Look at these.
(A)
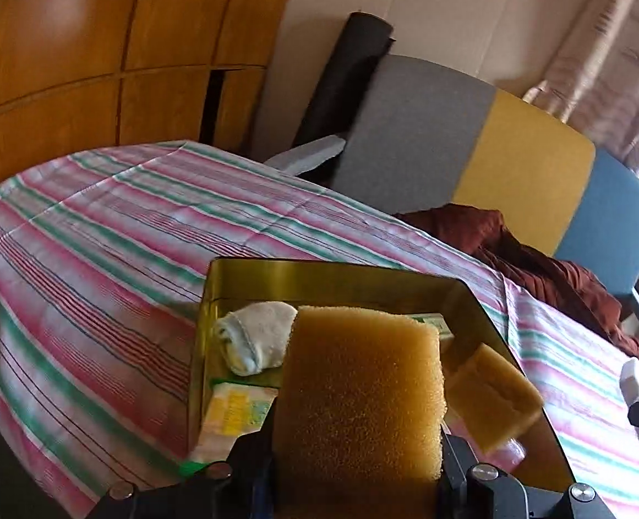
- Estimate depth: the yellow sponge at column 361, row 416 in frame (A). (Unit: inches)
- About 3.1 inches.
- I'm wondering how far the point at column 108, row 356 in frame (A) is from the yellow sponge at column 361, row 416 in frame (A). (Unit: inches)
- About 10.2 inches.
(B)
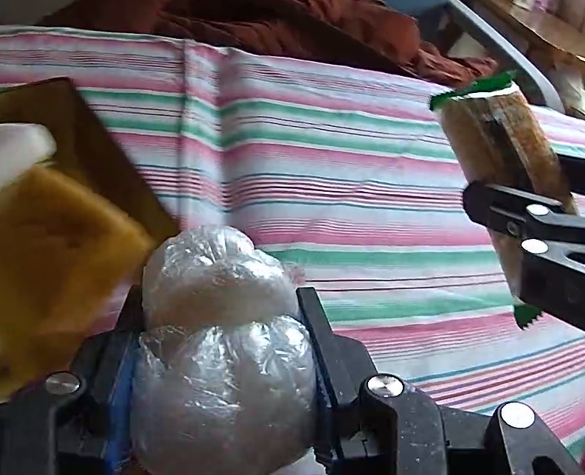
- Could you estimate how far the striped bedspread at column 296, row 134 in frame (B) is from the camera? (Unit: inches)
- About 16.0 inches.
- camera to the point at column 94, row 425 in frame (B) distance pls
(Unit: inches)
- About 2.8 inches.
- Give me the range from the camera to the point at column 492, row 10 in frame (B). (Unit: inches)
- About 42.4 inches.
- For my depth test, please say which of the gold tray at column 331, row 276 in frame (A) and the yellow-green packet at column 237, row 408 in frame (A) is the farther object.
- The gold tray.
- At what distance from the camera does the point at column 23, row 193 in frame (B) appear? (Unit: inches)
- About 7.5 inches.
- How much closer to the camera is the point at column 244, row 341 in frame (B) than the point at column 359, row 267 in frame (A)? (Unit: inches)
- 9.9 inches.
